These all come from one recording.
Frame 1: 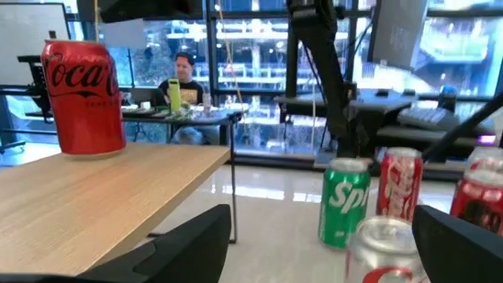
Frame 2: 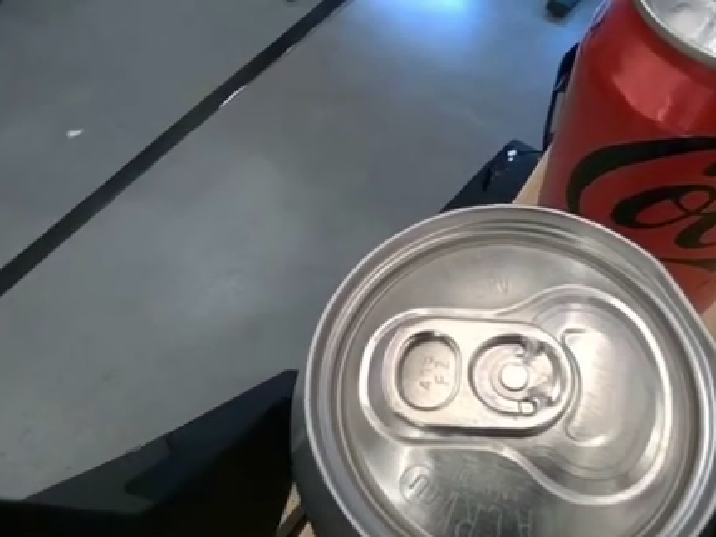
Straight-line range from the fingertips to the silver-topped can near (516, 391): 38 mm.
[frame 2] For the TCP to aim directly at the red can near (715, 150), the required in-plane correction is 48 mm right and 48 mm up.
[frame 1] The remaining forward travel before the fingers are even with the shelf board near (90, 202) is 96 mm.
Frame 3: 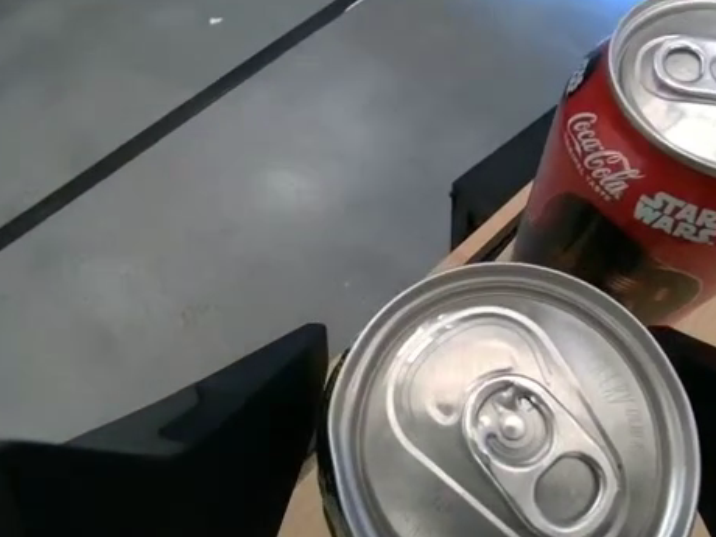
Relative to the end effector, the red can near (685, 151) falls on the right.
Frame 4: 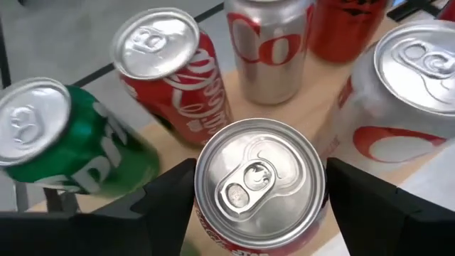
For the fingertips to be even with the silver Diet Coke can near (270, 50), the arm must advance 78 mm.
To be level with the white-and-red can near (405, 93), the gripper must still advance 6 mm.
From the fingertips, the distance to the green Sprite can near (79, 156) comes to 103 mm.
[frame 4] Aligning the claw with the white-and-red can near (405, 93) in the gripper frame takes 69 mm right and 36 mm up.
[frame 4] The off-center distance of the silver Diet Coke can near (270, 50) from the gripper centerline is 19 mm right.
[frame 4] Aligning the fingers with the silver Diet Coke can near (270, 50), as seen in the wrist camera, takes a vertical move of 53 mm up.
